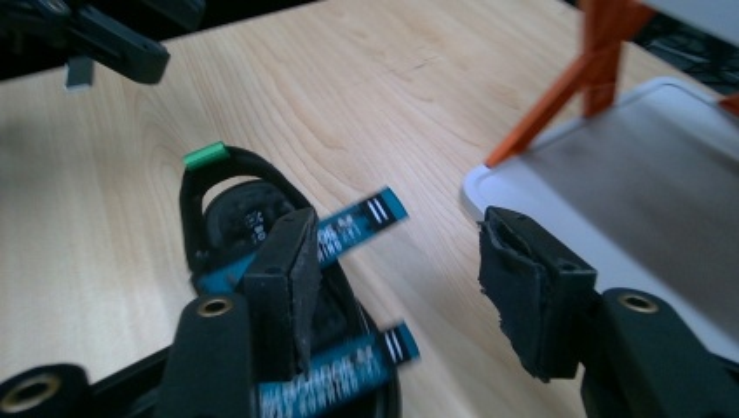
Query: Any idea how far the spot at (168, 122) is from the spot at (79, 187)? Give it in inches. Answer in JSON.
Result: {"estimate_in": 3.3}
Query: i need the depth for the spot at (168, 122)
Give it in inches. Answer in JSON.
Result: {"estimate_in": 12.5}
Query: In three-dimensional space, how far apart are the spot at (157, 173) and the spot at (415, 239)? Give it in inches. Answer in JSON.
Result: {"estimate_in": 7.8}
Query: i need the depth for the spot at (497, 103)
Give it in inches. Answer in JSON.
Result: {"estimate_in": 13.4}
